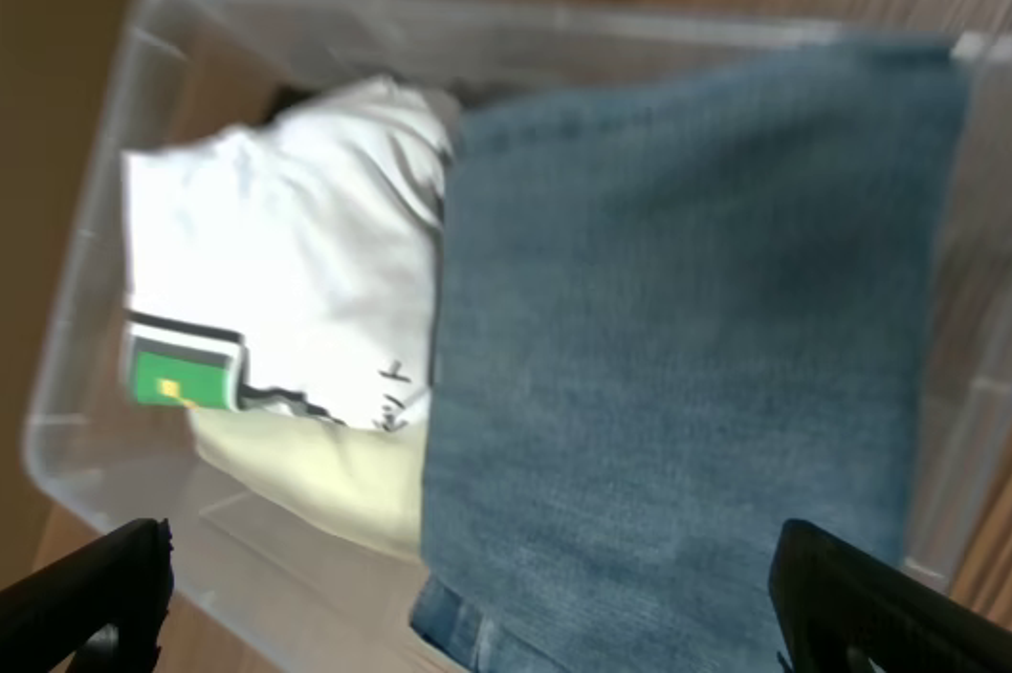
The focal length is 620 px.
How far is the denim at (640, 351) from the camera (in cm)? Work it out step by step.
Real size: about 16.0 cm
Endpoints: (437, 335), (919, 375)
Size in the image = sqrt((919 - 437)^2 + (375 - 335)^2) = 484 px
Distance = focal length * real size / size in the image = 620 * 16.0 / 484 = 20.5 cm
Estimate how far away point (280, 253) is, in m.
0.30
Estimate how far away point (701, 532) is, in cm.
19.7
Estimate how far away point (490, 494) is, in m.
0.23
